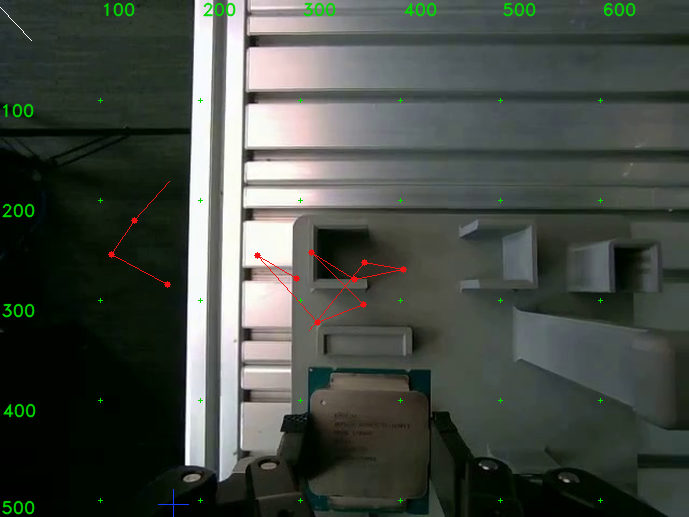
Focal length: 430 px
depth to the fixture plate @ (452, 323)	27.2 cm
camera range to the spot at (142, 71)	117.9 cm
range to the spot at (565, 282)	27.2 cm
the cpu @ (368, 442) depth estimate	15.1 cm
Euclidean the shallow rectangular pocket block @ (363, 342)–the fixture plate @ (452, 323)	5.9 cm
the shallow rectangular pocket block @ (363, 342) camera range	26.4 cm
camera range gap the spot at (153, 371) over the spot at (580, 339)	92.7 cm
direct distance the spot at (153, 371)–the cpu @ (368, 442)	112.1 cm
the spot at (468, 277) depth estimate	27.3 cm
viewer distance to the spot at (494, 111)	28.4 cm
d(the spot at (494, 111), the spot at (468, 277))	11.3 cm
